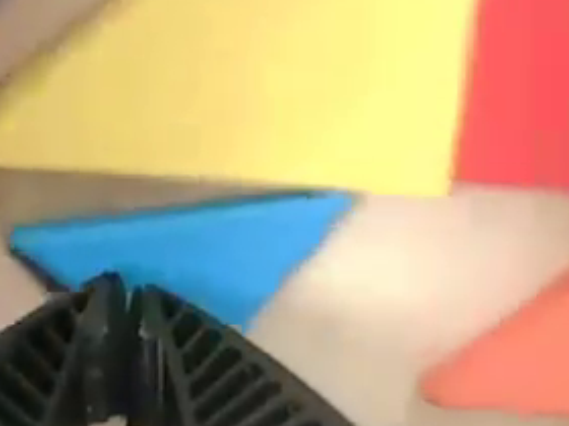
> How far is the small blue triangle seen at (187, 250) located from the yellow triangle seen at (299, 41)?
34 mm
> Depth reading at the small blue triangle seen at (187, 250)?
135 mm
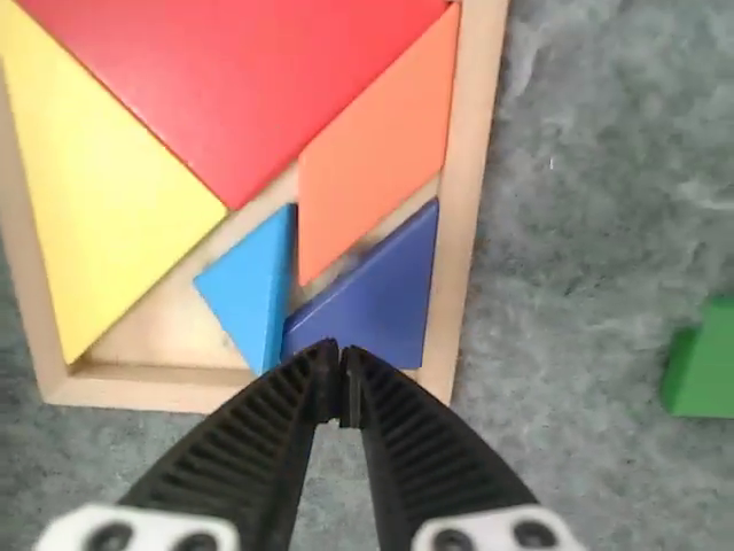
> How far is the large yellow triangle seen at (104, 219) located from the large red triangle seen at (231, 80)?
51 mm
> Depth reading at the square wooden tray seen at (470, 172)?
132 mm
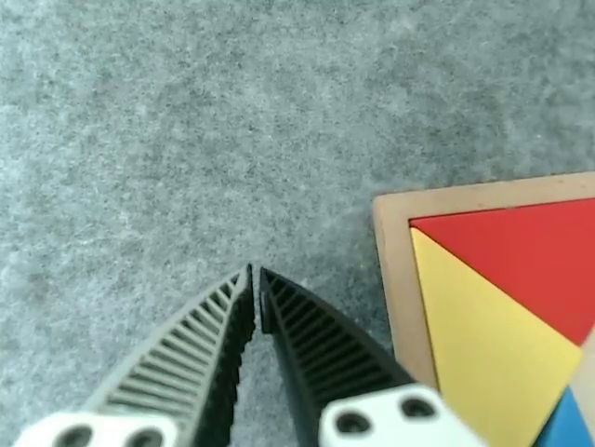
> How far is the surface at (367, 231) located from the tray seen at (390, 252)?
11 mm
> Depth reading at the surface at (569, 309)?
130 mm
